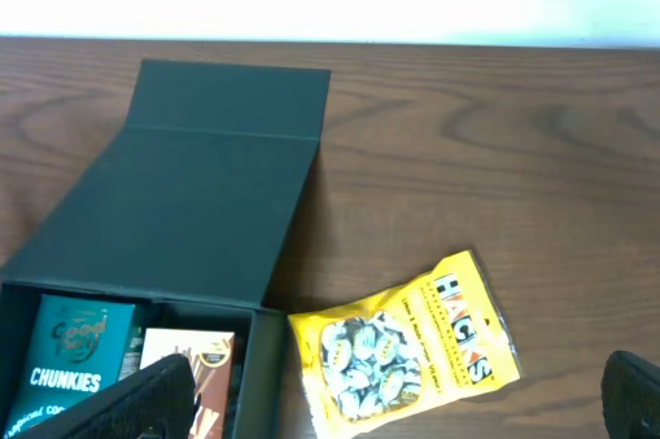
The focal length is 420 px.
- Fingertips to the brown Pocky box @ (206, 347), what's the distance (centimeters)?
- 29.1 centimetres
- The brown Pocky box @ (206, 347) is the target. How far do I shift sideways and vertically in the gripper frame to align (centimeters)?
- left by 15.0 centimetres and down by 15.5 centimetres
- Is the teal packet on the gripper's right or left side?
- left
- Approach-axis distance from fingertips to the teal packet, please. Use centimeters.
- 18.7 centimetres
